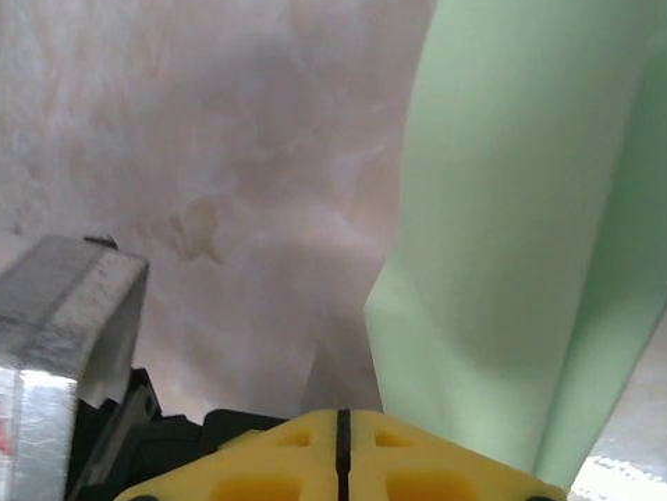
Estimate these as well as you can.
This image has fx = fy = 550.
Q1. whether point (x=212, y=11) is farther from the viewer than point (x=581, y=376)
(yes/no)
A1. yes

Q2. From the camera, how far is point (x=34, y=209)? (in m) Digits only.
A2. 0.402

Q3. In this image, is point (x=632, y=361) over 0.2 meters away from the camera? (yes/no)
A3. no

